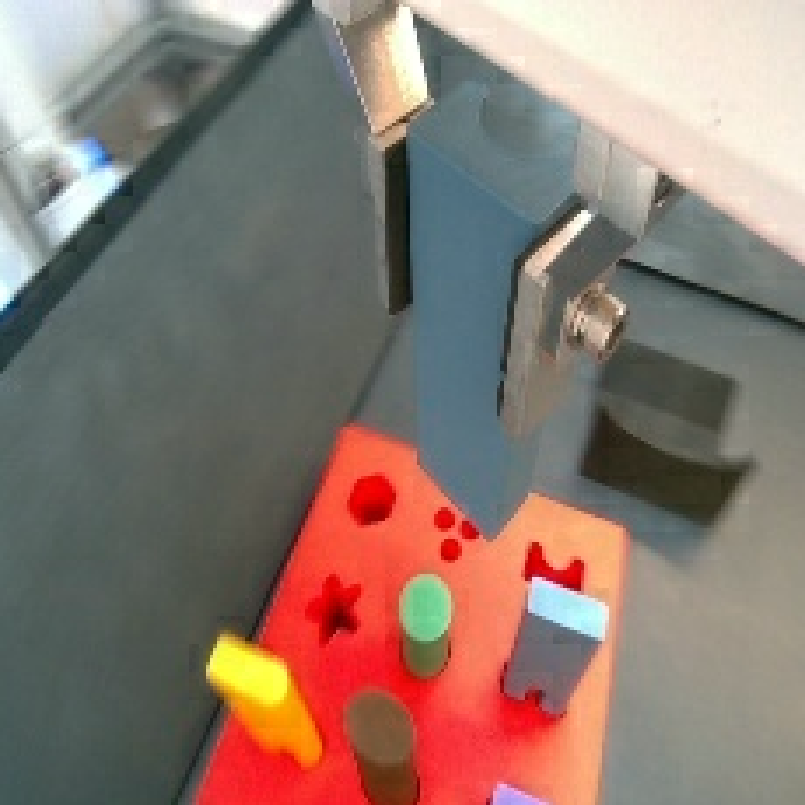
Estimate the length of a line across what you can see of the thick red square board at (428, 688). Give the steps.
Real size ≈ 22.6 cm
Opposite edges: (265, 627), (599, 753)
Size in the image = √((599 - 265)² + (753 - 627)²) = 357 px
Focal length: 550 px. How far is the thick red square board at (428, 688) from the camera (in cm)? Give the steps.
Distance from the camera = focal length × real size / size in the image = 550 × 22.6 / 357 = 34.8 cm
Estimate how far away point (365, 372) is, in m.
0.524
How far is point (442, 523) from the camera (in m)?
0.420
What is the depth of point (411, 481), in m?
0.427
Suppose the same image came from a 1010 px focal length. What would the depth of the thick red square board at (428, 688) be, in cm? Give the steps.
Distance from the camera = focal length × real size / size in the image = 1010 × 22.6 / 357 = 63.9 cm
